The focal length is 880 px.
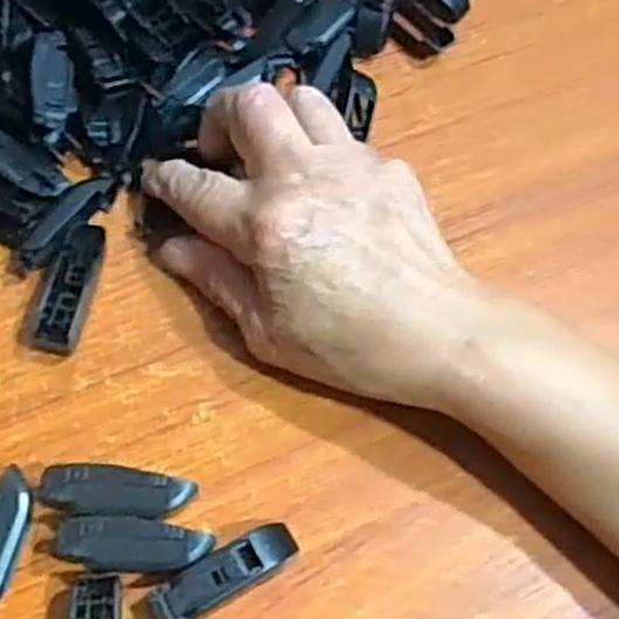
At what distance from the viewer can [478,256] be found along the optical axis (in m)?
0.392

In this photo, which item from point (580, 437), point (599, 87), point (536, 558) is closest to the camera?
point (580, 437)

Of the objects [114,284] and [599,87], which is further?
[599,87]

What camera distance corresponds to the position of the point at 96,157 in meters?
0.384

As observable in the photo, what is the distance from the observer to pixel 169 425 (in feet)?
1.129

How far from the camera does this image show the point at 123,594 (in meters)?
0.315

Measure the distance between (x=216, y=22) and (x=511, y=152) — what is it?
15.2cm

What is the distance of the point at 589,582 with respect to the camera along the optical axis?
0.332 m

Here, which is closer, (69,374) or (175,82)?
(69,374)

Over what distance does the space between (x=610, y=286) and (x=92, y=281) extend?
0.223m

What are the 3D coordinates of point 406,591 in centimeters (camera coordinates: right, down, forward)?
(3.5, 10.3, 32.6)

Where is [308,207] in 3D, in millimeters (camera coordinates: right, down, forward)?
(-1, -37, 320)

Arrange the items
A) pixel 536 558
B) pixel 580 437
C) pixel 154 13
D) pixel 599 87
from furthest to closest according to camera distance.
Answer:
pixel 599 87 → pixel 154 13 → pixel 536 558 → pixel 580 437

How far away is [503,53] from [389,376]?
0.211 metres

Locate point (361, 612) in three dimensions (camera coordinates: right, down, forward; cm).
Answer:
(1.8, 10.9, 32.1)

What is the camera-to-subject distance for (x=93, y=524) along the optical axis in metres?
0.309

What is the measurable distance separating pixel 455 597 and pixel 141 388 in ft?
0.469

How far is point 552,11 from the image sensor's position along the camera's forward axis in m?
0.461

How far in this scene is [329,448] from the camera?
1.132 ft

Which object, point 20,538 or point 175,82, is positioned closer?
point 20,538

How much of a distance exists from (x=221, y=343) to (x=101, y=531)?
9.1cm

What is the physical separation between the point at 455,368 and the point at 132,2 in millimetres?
215

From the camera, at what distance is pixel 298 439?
1.137 feet
